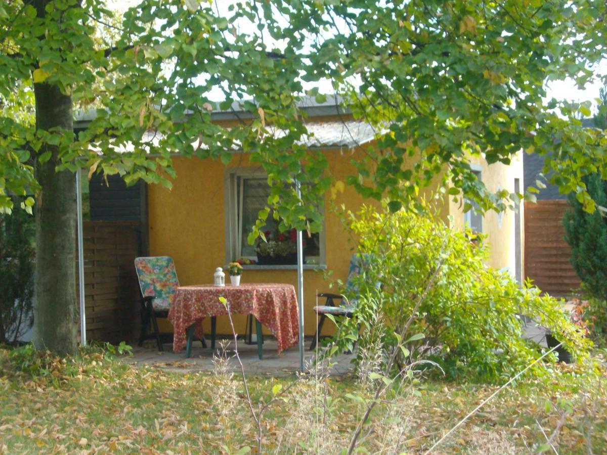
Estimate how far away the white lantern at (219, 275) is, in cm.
943.8
